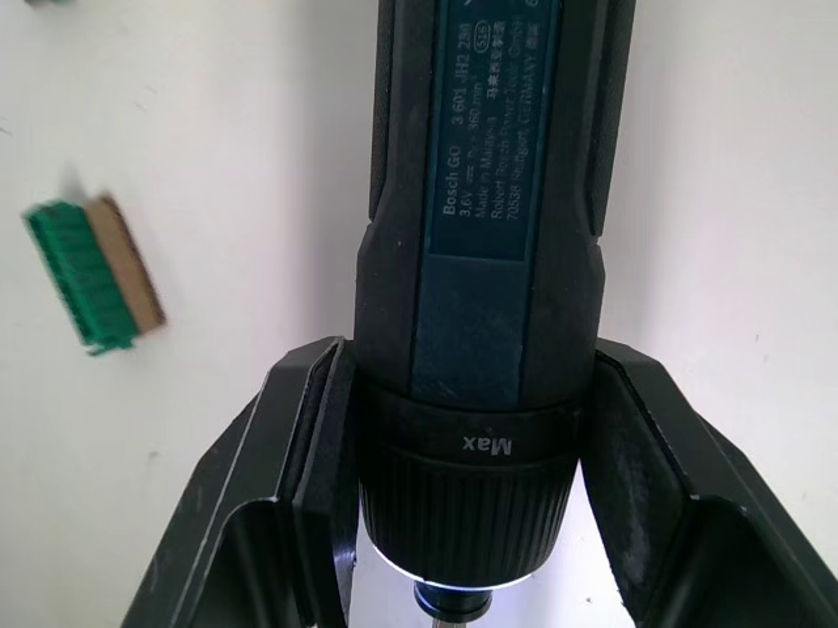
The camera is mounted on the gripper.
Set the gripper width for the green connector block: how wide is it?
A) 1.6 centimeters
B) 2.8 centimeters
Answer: A
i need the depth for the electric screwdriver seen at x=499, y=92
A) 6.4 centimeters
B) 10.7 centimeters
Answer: A
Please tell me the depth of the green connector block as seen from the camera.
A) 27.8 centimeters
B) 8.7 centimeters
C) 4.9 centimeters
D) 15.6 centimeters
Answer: D
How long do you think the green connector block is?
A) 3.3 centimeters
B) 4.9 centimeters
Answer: B
